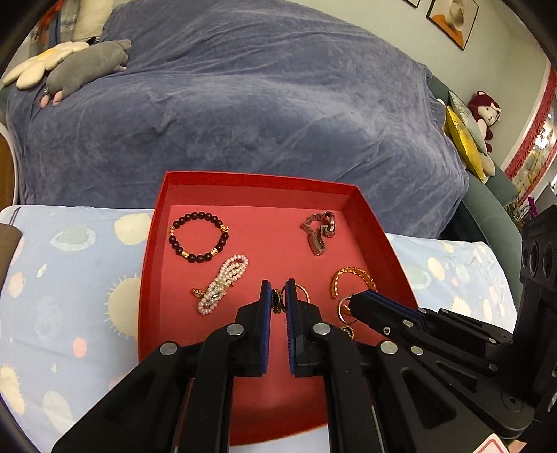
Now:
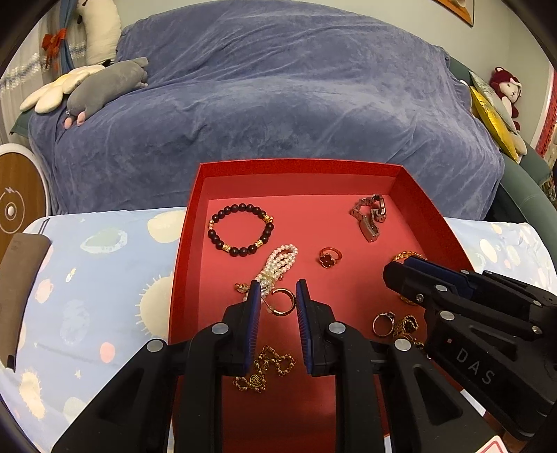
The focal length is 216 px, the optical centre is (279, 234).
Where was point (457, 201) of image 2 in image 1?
[415, 213]
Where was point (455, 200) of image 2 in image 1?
[413, 212]
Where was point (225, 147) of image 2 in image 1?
[191, 143]
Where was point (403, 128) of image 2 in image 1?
[370, 140]
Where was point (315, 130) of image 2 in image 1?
[282, 135]
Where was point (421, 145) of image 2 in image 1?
[385, 158]
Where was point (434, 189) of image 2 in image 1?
[393, 201]
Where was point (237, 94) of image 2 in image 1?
[210, 91]
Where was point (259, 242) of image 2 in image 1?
[215, 251]
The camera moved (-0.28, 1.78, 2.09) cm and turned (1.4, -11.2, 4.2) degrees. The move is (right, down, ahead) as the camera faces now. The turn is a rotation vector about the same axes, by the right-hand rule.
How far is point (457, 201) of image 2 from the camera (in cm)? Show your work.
Same point in image 1: (415, 213)
Lens distortion: too large to triangulate
Depth ~ 67.7 cm
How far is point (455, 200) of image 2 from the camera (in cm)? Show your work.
Same point in image 1: (413, 212)
Lens distortion: too large to triangulate
Depth ~ 67.5 cm
